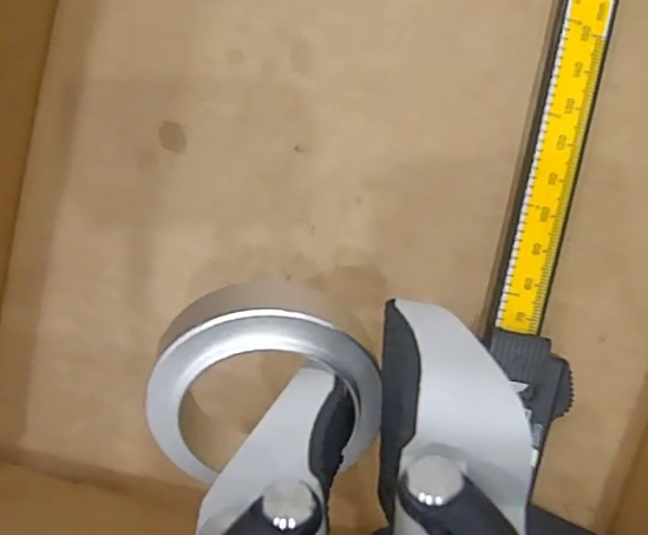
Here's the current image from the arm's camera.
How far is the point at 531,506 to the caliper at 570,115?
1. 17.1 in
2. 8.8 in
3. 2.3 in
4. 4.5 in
4
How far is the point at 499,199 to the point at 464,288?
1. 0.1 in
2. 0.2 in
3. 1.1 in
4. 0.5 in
3
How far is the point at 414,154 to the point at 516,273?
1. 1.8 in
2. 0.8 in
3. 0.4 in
1
